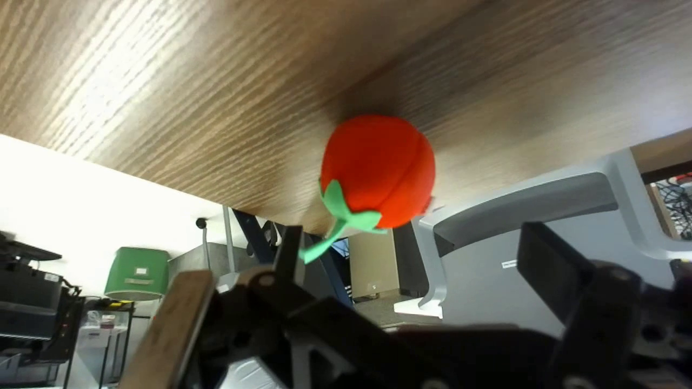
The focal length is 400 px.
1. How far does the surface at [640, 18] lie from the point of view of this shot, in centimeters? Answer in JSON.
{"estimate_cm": 13.5}
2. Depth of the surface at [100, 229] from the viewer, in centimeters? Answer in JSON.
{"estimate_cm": 224.0}
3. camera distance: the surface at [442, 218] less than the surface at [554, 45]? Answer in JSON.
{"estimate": false}
